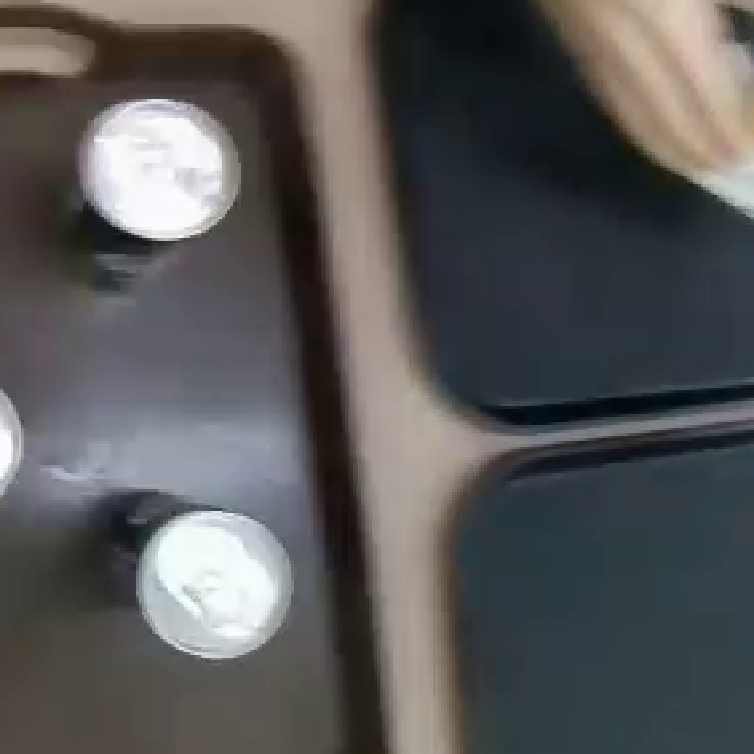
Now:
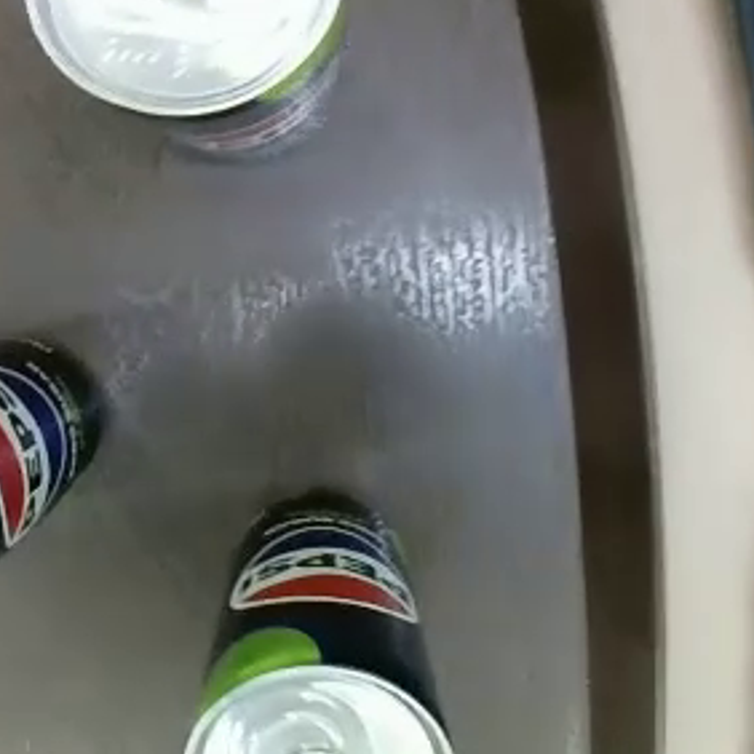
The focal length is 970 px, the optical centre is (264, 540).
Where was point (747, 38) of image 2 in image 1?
[406, 227]
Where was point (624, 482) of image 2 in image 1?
[339, 487]
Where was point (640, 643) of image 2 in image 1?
[358, 587]
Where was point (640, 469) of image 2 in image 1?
[349, 477]
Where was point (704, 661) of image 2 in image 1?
[399, 608]
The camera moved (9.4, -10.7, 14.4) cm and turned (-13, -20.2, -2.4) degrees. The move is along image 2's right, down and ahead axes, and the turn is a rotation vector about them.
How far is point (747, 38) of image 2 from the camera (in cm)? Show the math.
In image 1: (406, 227)
Lens distortion: too large to triangulate
Depth ≈ 23.4 cm
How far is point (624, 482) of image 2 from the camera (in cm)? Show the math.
In image 1: (339, 487)
Lens distortion: too large to triangulate
Depth ≈ 27.2 cm
